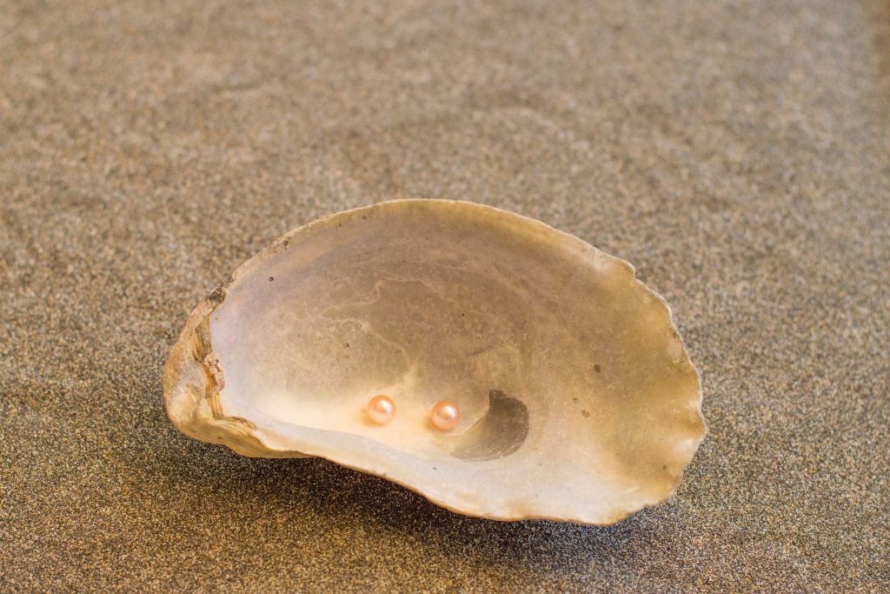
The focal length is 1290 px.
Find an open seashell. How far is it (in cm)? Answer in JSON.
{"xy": [461, 343], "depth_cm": 25.4}
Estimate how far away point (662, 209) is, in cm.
31.2
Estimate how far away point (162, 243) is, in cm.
29.7
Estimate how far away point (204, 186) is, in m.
0.310
